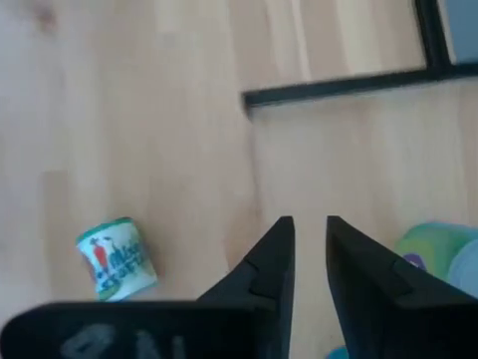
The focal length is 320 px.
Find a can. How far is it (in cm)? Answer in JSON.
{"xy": [110, 245], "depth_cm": 35.2}
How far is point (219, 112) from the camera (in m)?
0.418
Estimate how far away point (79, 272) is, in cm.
41.2
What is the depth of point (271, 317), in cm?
4.5
